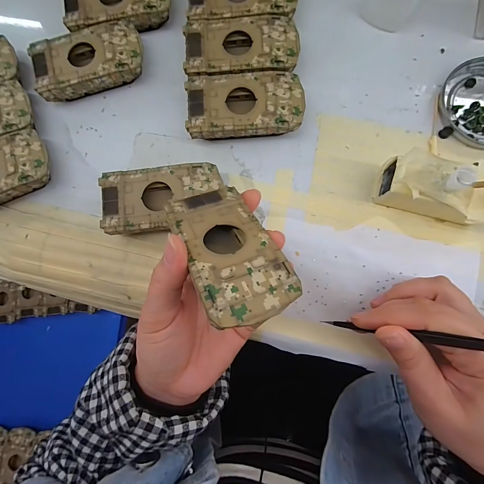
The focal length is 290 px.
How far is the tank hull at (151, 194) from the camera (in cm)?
24.0
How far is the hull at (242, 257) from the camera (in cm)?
16.8
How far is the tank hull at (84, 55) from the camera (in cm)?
26.2
